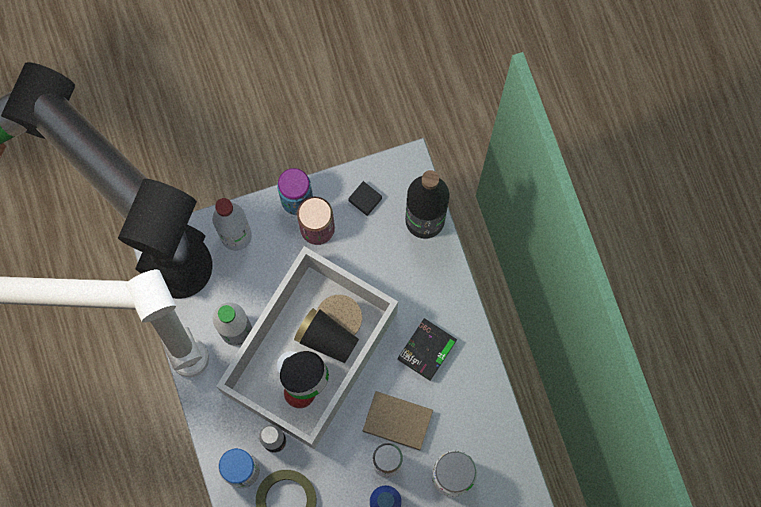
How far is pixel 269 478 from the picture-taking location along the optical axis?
8.789ft

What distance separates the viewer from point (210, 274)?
277.2cm

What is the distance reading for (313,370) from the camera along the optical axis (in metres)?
2.639

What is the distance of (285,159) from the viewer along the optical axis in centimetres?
354.1

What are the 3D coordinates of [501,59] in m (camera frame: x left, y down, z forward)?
(-0.297, -0.477, 3.596)

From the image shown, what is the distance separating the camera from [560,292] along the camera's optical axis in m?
2.838

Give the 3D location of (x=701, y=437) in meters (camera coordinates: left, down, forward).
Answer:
(-0.746, 0.428, 3.402)

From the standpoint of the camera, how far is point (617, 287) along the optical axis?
3.476 metres

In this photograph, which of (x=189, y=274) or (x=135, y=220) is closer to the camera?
(x=135, y=220)

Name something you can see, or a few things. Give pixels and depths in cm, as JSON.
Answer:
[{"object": "jar", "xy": [454, 474], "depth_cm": 258.8}, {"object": "can", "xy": [315, 220], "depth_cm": 268.0}]

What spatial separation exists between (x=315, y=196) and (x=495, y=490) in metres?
0.635

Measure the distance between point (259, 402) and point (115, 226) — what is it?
0.941 metres

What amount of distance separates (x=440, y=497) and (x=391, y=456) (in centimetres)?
17.4

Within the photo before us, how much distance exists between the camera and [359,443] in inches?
106.96

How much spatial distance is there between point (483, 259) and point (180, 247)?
3.775 ft

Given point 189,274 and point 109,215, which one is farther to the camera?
point 109,215

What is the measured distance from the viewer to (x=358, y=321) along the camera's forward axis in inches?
105.53

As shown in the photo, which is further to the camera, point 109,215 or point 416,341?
point 109,215
